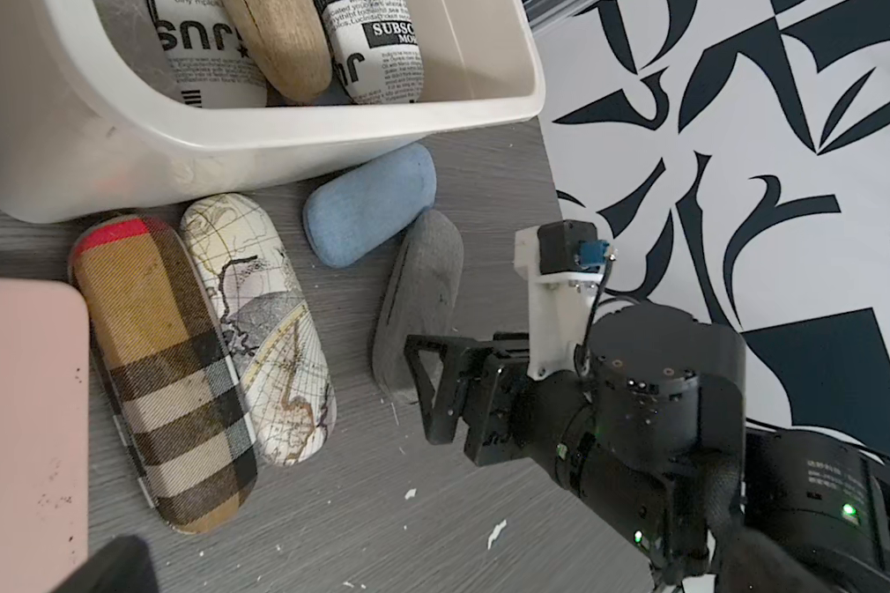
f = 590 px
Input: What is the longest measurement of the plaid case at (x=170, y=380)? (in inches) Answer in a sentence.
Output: Physically, the plaid case at (x=170, y=380) is about 6.1 inches in length.
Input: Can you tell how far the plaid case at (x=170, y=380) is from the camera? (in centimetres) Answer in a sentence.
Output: The plaid case at (x=170, y=380) is at a depth of 29.5 centimetres.
